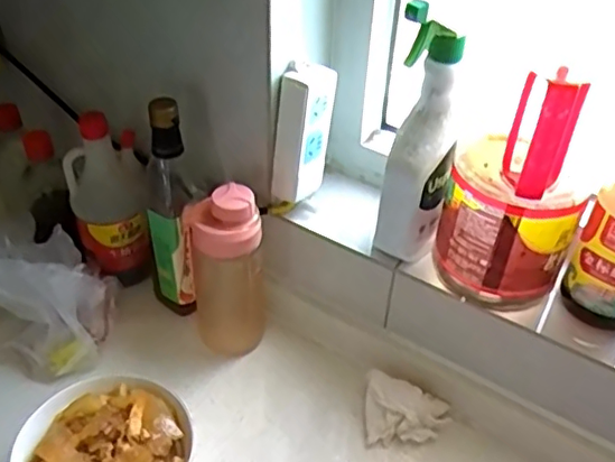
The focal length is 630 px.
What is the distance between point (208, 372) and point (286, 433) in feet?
0.359

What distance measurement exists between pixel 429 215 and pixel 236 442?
29.1 cm

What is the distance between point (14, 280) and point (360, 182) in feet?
1.278

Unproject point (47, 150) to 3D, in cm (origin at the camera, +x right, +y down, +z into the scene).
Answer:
(-30.6, -9.4, 72.6)

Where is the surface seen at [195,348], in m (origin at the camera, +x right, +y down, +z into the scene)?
(-0.126, 0.131, 0.700)

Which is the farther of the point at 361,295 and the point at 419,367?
the point at 361,295

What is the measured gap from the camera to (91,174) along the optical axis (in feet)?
2.289

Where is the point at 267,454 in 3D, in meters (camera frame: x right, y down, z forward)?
(-0.040, 0.220, 0.619)

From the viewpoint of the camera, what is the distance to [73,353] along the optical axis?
2.177 ft

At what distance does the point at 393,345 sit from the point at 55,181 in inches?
17.49

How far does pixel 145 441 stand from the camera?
53.3cm

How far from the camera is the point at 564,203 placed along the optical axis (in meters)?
0.502

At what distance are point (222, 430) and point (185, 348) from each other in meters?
0.111

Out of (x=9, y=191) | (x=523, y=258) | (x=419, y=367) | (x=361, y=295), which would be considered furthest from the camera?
(x=9, y=191)

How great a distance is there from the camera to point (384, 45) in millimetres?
640

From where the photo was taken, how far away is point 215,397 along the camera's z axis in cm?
65.7

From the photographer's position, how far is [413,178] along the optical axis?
0.555 meters

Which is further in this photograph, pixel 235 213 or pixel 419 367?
pixel 419 367

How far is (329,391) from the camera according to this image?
2.219 ft

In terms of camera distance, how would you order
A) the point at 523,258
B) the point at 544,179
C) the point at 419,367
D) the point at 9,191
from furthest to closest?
the point at 9,191
the point at 419,367
the point at 523,258
the point at 544,179

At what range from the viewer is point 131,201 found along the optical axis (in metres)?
0.714

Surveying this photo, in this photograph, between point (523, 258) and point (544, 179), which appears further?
point (523, 258)

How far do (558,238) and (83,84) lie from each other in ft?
2.137
